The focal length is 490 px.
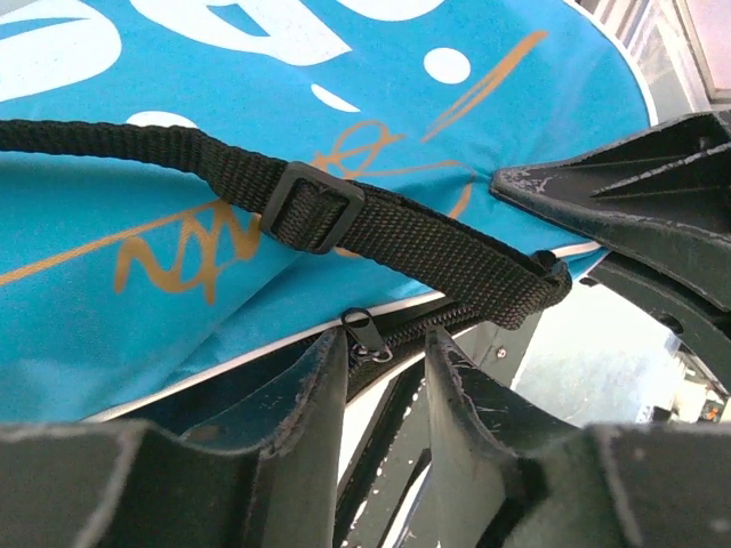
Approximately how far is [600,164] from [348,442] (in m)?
0.28

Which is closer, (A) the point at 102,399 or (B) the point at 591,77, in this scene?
(A) the point at 102,399

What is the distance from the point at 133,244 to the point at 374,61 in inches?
4.99

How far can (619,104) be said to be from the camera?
0.21 metres

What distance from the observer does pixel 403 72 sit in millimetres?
208

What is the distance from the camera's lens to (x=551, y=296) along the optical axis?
14.1cm

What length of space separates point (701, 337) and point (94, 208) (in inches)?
7.26

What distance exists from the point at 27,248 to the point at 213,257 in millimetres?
47

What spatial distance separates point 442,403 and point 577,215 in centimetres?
10.1

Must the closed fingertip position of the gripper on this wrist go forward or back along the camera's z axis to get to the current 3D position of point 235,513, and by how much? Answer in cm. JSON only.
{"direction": "back", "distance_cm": 9.7}

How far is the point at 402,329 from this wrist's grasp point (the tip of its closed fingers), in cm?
0.7

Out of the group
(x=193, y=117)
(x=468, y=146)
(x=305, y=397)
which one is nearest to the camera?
(x=305, y=397)

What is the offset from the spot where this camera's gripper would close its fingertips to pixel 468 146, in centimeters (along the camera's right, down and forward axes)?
(3.6, -7.0, 4.7)

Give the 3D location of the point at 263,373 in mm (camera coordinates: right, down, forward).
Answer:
(-30, 29, 144)

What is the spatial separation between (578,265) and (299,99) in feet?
0.39

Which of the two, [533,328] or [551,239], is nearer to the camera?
[551,239]

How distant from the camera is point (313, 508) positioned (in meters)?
0.08

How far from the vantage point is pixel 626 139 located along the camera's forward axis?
0.17m

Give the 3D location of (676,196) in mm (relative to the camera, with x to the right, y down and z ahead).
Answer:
(106, -26, 160)

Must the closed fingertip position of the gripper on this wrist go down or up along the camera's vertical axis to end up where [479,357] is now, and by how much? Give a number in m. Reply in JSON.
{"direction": "down", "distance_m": 0.058}

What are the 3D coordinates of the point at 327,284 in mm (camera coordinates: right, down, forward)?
(-12, 3, 153)

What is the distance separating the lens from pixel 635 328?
0.62 meters

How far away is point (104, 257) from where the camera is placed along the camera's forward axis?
0.457 feet

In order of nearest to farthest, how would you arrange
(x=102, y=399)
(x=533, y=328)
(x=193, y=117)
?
(x=102, y=399) → (x=193, y=117) → (x=533, y=328)

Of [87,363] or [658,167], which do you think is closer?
[87,363]

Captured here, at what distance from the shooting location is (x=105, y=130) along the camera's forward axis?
131 millimetres

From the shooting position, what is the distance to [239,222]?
0.484 feet
